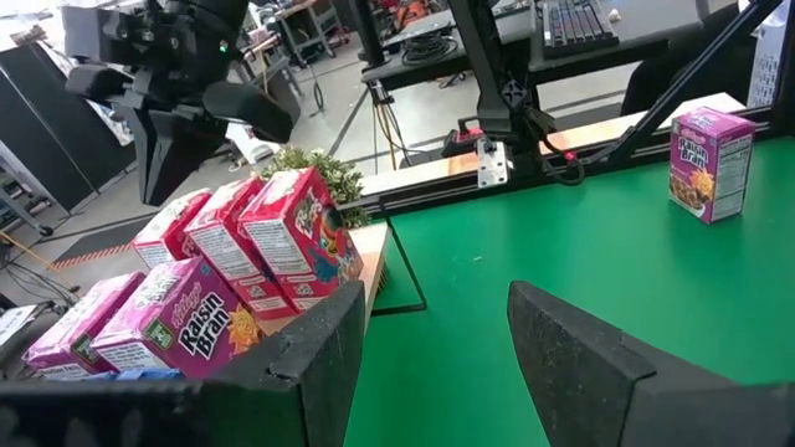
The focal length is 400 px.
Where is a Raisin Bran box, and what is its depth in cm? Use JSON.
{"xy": [62, 355], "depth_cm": 24.0}
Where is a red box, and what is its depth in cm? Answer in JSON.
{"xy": [291, 219], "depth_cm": 30.6}
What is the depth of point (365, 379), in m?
0.481
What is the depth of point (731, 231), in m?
0.469
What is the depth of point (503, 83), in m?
0.578
